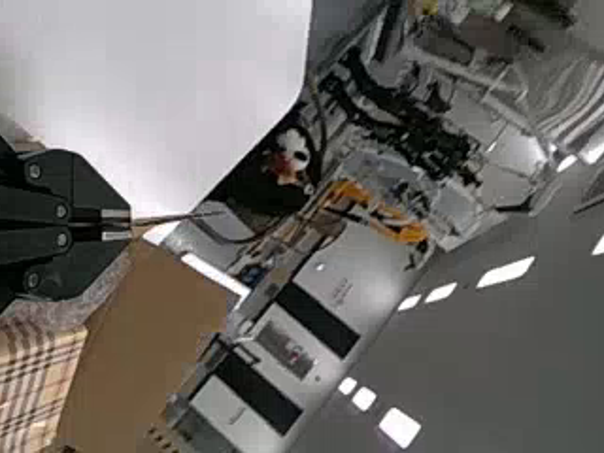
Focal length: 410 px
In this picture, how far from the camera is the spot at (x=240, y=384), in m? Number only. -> 9.466
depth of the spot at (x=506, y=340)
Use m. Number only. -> 4.076
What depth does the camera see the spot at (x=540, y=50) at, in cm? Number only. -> 377.2
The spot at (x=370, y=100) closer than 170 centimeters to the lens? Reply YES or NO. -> NO.
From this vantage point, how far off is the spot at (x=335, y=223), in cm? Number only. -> 443.0
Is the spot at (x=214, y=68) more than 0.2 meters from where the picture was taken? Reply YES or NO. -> YES.
